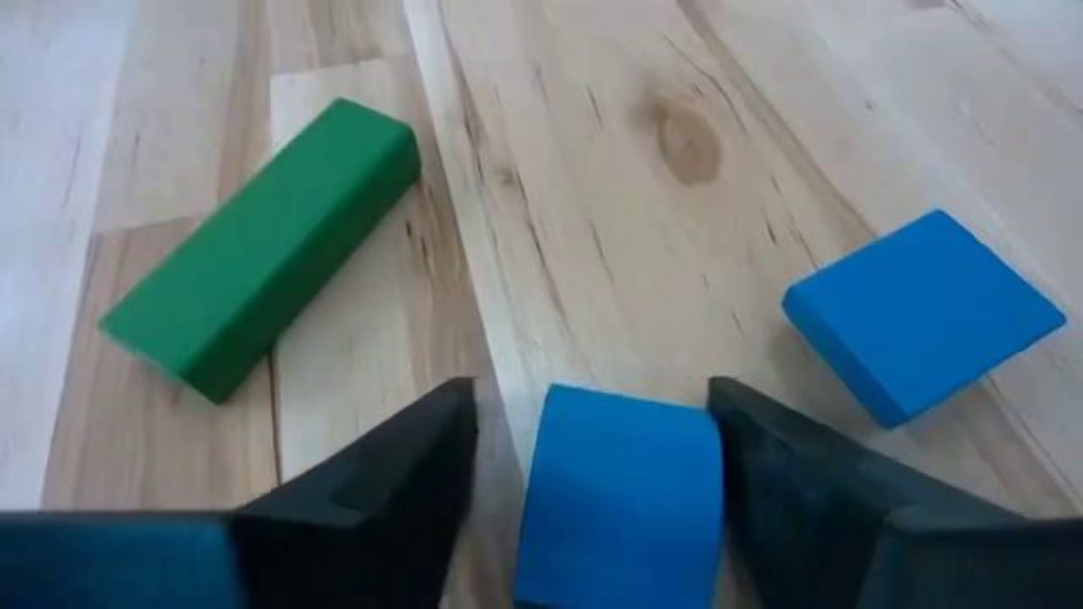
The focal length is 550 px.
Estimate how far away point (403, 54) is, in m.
0.144
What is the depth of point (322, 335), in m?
0.107
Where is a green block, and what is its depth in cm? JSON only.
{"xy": [208, 310], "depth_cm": 9.6}
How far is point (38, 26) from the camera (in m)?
0.146
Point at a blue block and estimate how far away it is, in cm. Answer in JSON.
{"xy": [919, 312], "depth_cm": 8.9}
